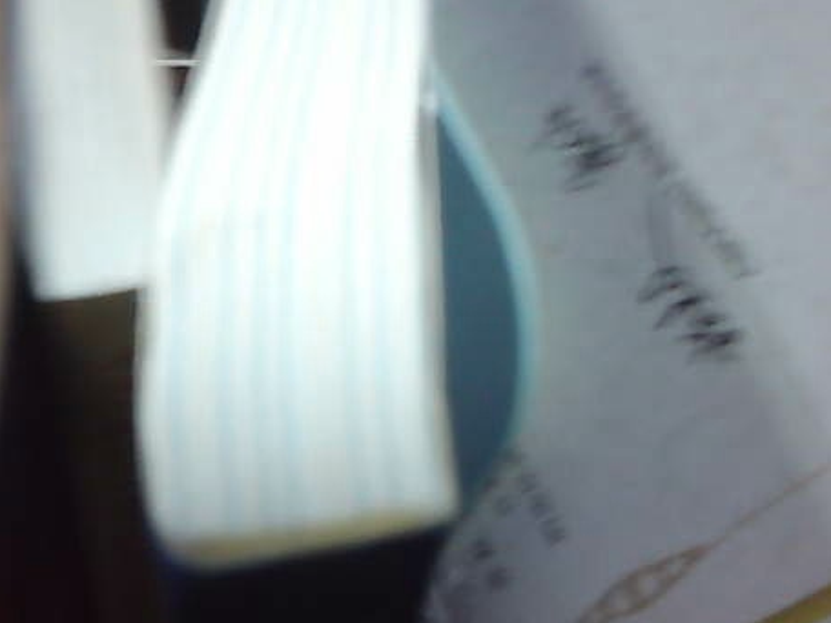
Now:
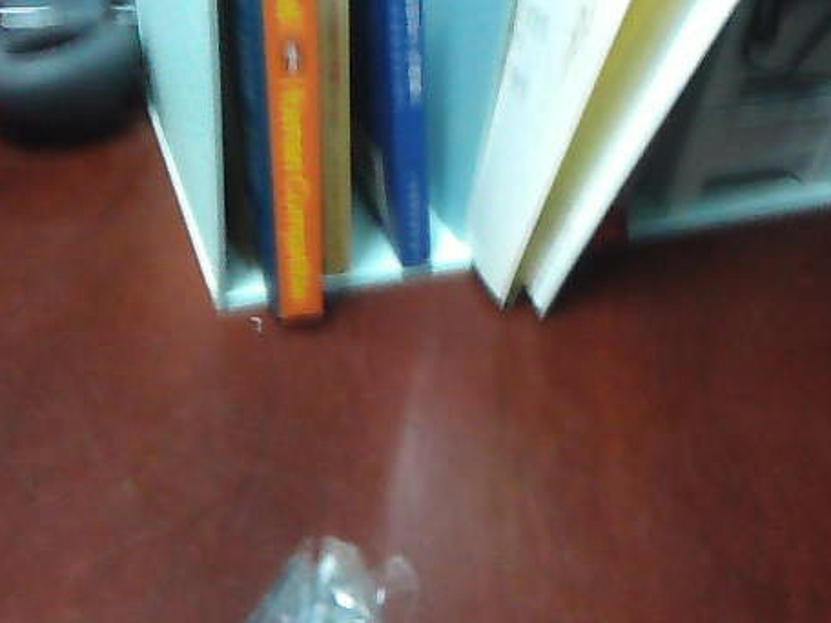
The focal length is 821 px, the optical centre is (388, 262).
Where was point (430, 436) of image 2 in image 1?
out of view
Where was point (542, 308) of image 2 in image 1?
out of view
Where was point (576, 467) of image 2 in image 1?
out of view
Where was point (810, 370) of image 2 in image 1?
out of view
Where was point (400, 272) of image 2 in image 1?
out of view
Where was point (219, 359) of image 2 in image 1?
out of view
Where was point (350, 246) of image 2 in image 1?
out of view
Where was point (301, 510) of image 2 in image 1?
out of view
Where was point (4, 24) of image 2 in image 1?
out of view
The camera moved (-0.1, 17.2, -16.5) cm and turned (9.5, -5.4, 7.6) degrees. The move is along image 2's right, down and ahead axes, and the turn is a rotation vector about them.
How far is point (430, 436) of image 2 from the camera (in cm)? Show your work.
Same point in image 1: out of view, so can't triangulate
Depth ≈ 31.1 cm
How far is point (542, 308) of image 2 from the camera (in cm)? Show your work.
Same point in image 1: out of view, so can't triangulate
Depth ≈ 37.0 cm
